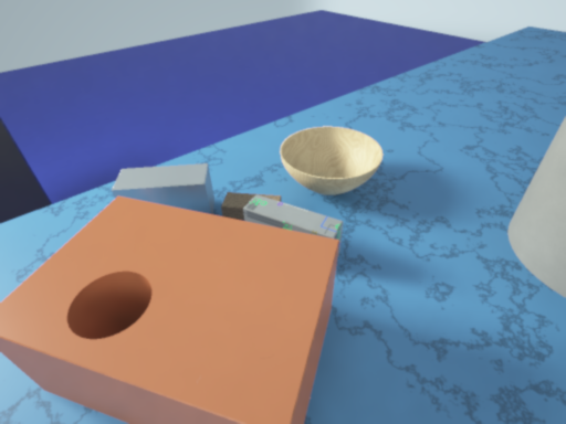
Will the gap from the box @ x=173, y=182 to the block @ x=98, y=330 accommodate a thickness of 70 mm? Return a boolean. false
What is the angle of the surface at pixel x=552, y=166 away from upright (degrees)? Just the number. 1
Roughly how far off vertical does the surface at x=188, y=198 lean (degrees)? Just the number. 0
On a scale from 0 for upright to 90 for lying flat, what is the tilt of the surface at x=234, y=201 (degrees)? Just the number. 88
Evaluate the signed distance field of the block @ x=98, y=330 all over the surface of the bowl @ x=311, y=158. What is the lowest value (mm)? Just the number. 98
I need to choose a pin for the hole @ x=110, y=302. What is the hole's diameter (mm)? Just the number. 39
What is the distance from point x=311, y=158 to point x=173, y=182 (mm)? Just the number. 151
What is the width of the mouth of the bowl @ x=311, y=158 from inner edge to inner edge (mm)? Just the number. 96
